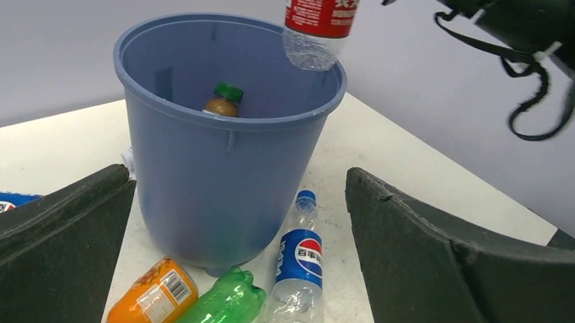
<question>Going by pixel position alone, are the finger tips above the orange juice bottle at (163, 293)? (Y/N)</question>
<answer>Y.</answer>
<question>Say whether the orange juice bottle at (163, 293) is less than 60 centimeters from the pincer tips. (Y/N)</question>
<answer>Y.</answer>
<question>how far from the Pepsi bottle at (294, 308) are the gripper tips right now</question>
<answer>33.4 centimeters.</answer>
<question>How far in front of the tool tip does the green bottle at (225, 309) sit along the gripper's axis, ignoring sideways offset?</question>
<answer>1.9 centimeters.</answer>
